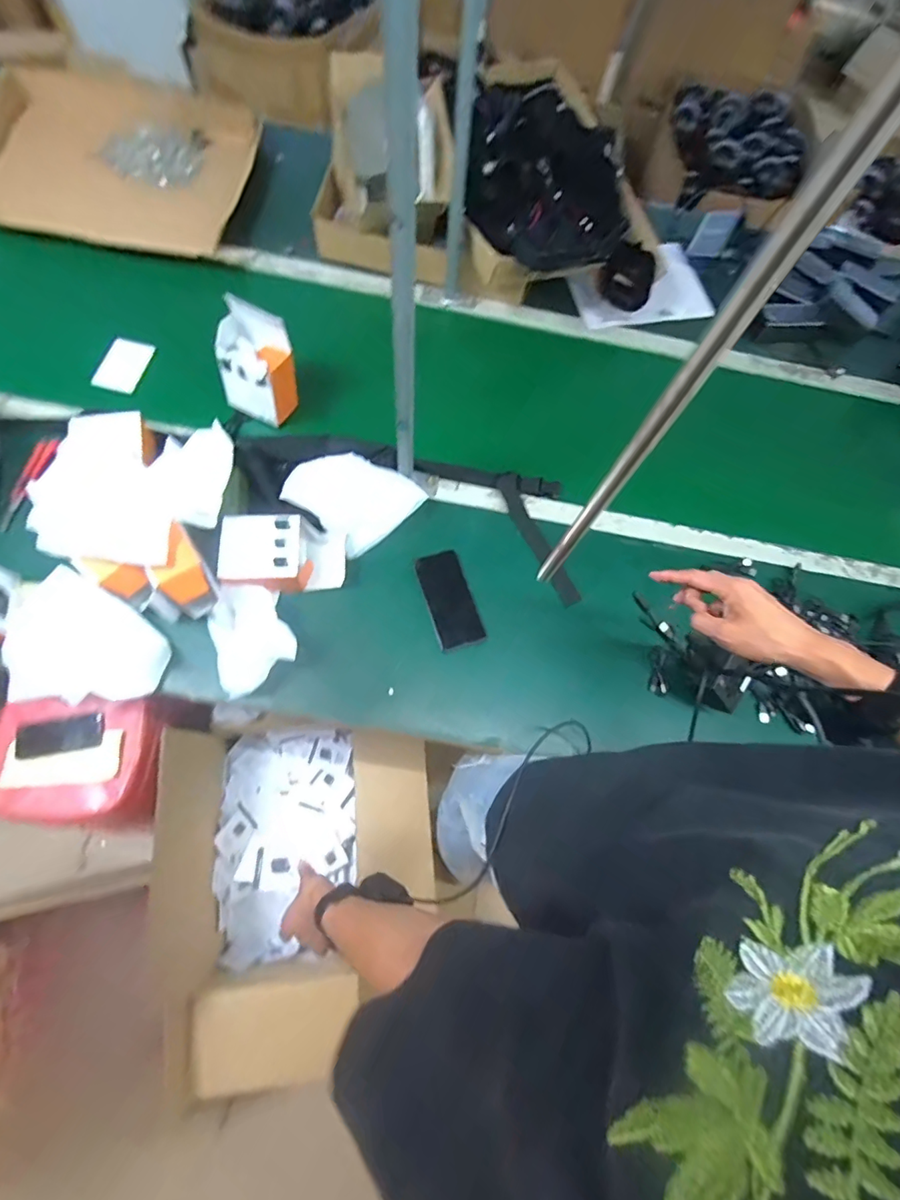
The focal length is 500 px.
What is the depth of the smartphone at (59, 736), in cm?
96.3
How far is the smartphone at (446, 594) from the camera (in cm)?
80.9
